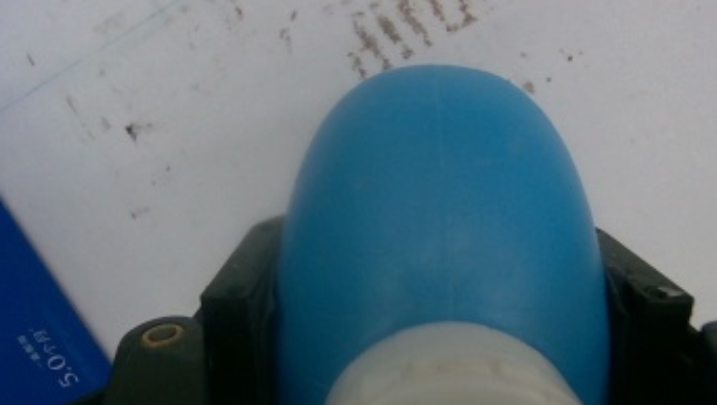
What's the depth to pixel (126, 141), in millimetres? 232 mm.
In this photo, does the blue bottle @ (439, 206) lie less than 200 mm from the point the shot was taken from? Yep.
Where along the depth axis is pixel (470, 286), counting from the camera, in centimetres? 7.0 cm.
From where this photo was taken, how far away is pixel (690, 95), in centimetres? 21.2 cm.
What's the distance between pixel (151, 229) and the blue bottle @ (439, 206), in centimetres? 20.3 cm.
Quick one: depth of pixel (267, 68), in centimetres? 22.2 cm.
